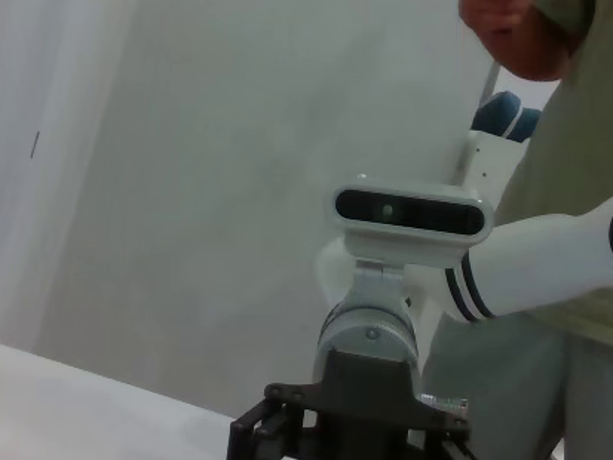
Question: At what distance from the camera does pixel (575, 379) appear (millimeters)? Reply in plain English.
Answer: Seen from the camera, pixel (575, 379) lies at a depth of 994 millimeters.

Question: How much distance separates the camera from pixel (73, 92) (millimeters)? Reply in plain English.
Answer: The camera sees pixel (73, 92) at a depth of 1341 millimeters.

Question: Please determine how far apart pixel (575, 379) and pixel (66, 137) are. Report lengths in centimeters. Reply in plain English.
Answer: The vector from pixel (575, 379) to pixel (66, 137) has a length of 81.5 centimeters.

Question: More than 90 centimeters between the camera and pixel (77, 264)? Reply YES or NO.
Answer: YES

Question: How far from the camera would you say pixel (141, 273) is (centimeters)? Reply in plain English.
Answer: From the viewpoint of this photo, pixel (141, 273) is 160.4 centimeters away.

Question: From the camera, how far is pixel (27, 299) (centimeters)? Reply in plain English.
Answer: In this image, the depth of pixel (27, 299) is roughly 146.8 centimeters.

